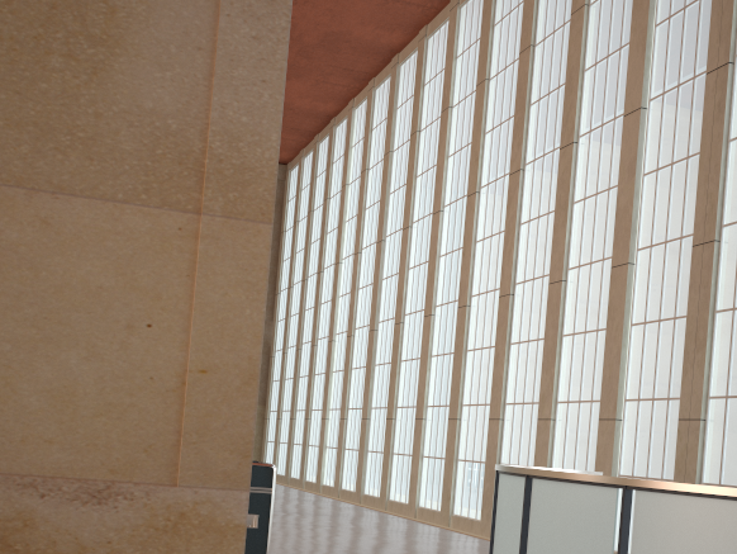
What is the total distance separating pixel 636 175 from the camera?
2534 centimetres

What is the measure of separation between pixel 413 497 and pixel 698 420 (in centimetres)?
1691

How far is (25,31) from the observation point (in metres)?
8.54

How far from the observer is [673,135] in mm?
24321

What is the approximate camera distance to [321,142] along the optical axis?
189 feet

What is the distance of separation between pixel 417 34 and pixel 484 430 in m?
17.5

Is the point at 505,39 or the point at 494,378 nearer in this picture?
the point at 494,378

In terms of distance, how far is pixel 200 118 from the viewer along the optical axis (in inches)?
347

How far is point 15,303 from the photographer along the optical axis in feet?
27.1

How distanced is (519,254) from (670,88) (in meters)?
7.87

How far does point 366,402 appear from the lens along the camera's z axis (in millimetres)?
43666

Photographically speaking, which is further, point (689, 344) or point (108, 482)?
point (689, 344)

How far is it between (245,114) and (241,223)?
834 millimetres

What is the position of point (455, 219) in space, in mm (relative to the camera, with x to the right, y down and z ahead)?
(2826, -1823, 36878)

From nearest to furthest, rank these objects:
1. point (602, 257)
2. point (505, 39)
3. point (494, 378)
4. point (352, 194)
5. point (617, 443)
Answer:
1. point (617, 443)
2. point (602, 257)
3. point (494, 378)
4. point (505, 39)
5. point (352, 194)

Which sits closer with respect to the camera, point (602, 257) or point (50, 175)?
point (50, 175)

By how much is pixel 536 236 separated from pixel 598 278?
162 inches

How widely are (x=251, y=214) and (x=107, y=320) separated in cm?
136

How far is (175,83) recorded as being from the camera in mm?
8798

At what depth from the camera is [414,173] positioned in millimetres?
41518

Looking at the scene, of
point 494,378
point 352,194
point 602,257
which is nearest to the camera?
point 602,257

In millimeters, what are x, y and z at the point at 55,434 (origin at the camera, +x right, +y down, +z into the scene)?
(-2290, 1149, 8227)

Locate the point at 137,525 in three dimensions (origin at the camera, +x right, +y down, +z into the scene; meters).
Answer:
(-1.73, 1.84, 8.27)
